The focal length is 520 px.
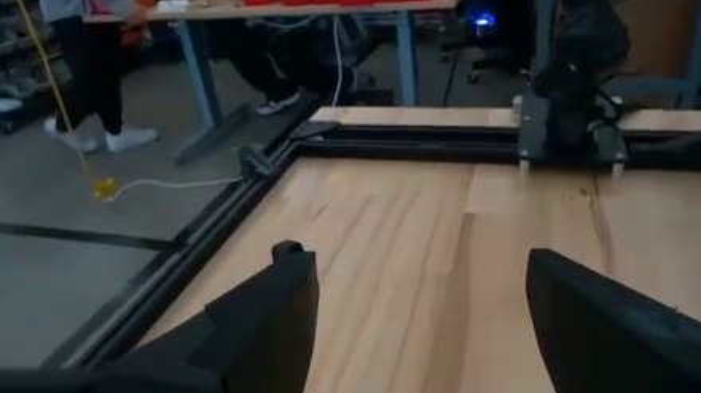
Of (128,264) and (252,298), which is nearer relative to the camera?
(252,298)

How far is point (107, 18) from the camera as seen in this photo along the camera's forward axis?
2409mm

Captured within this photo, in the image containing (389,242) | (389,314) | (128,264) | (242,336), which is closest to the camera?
(242,336)

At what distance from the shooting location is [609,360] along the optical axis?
7.5cm

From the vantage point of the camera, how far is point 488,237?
51.1 cm

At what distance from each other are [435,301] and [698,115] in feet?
1.628

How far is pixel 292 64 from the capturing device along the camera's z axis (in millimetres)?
2986

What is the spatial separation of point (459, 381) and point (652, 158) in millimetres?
381

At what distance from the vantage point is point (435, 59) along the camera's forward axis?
11.691 ft

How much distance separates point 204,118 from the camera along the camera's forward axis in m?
3.039

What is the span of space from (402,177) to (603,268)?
0.264 meters

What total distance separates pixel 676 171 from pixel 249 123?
9.118 feet

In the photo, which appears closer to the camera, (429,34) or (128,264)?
(128,264)

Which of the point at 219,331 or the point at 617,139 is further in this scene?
the point at 617,139

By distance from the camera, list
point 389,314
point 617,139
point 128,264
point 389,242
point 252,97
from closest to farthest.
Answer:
point 389,314 < point 389,242 < point 617,139 < point 128,264 < point 252,97

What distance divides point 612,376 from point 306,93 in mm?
3138

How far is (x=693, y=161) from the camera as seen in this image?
1.830 ft

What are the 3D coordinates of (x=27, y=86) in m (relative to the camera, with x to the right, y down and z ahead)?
(-2.106, -0.722, 3.490)

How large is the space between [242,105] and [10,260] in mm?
1487

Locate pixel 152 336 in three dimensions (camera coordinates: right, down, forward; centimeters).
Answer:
(-17.0, 12.1, 45.8)

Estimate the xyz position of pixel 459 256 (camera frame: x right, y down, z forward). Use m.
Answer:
(0.105, 0.058, 0.490)

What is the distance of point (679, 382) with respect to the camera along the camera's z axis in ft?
0.197

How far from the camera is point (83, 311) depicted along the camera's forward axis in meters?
1.831
